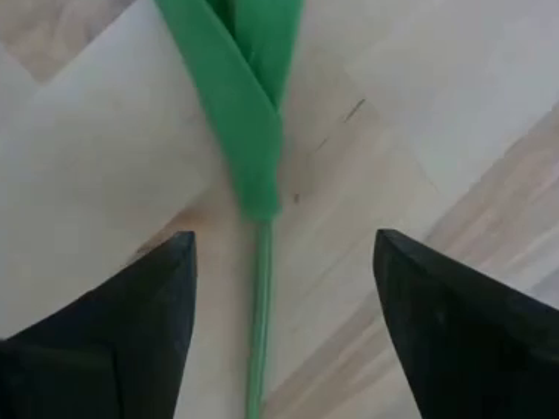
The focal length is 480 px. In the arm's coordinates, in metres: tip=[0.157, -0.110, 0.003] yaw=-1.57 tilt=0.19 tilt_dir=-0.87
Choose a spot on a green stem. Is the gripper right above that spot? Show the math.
Green stem: pixel (265, 228)
Where the gripper would land: (277, 229)
Offset right in the picture ≈ -0.004 m
Offset up in the picture ≈ 0.001 m
Picture right, in the arm's axes = (cos(yaw), sin(yaw)) = (cos(-1.57), sin(-1.57)) = (0.001, -1.000)
Picture up, in the arm's axes = (-sin(yaw), cos(yaw)) = (1.000, 0.001)
Move = offset right × picture right + offset up × picture up = -0.004 × (0.001, -1.000) + 0.001 × (1.000, 0.001) = (0.001, 0.004) m
Target = tip + move = (0.157, -0.110) + (0.001, 0.004) = (0.158, -0.106) m
Length of the move = √(0.001² + 0.004²) = 0.004 m
Lined up (within 0.02 m)? 0.004 < 0.02, so yes
